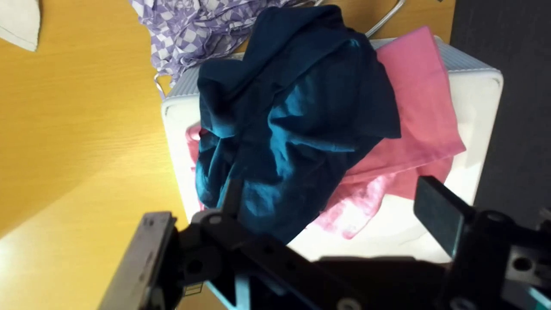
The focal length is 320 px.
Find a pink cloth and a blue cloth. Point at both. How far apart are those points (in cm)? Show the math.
Pink cloth: at (424, 94), depth ≈ 29.9 cm
Blue cloth: at (297, 111), depth ≈ 28.0 cm
Offset in the image plane ≈ 12.3 cm
Depth offset = 29.9 - 28.0 = 1.9 cm
Total distance = sqrt(offset in the image plane^2 + depth offset^2) = sqrt(12.3^2 + 1.9^2) = 12.4 cm
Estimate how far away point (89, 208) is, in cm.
60.6
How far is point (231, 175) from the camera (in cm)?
30.7
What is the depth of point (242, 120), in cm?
30.3
